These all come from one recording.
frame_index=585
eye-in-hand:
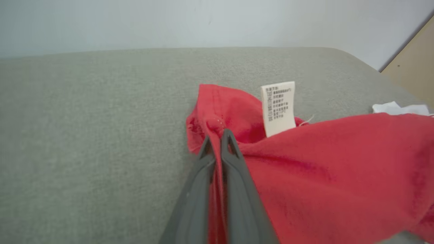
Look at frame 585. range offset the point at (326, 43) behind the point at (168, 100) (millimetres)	468
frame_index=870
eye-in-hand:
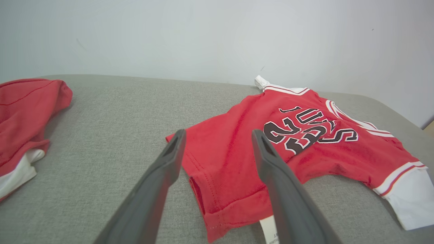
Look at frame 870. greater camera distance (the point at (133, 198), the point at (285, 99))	point at (285, 99)
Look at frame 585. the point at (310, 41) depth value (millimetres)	604
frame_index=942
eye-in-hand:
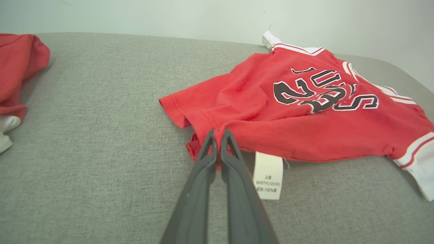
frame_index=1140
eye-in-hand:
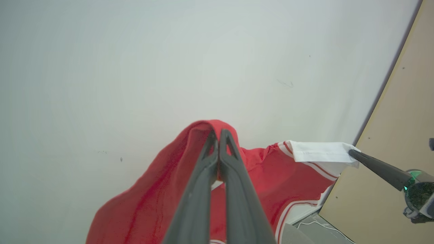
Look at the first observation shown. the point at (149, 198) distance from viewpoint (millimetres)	108
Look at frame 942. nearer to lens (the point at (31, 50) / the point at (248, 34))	point at (31, 50)
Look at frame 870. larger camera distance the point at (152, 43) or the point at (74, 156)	point at (152, 43)
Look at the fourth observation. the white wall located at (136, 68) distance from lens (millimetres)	251
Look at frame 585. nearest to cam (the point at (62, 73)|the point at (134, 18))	point at (62, 73)
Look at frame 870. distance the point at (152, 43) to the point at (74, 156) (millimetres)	389
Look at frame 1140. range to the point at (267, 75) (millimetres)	387
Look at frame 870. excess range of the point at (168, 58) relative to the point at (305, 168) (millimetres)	295
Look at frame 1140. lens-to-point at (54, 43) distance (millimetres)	202
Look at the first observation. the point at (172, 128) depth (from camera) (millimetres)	148
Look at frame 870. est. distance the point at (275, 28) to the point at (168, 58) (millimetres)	341
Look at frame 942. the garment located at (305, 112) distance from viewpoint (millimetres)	181
